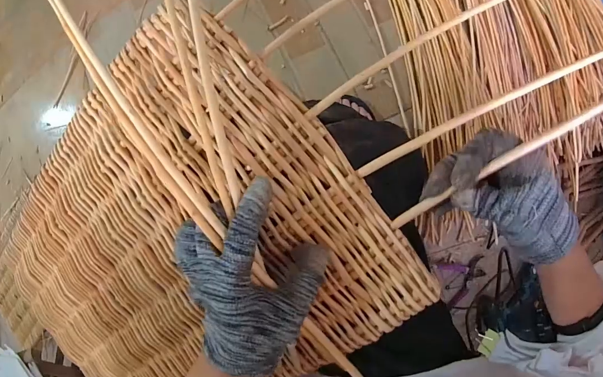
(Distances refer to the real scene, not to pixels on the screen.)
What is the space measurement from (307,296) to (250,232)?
63 mm

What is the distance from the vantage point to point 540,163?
0.654ft

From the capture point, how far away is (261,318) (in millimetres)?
221

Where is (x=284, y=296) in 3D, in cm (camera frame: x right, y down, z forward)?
(-1.1, 7.5, 23.2)

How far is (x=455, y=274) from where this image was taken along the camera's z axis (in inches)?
27.33

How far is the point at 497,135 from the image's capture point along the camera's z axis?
20.7 cm

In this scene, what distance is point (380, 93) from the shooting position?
0.70 meters

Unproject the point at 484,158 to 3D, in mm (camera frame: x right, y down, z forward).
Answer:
(124, -20, 209)

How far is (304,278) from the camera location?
0.24 metres

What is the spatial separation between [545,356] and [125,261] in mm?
415

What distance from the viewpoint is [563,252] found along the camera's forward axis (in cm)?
19.9

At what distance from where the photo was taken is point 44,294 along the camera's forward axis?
0.35 meters

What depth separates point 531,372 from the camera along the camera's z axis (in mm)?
233

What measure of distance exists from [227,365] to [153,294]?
0.411ft

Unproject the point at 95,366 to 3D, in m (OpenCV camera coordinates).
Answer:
(-0.286, 0.248, 0.369)
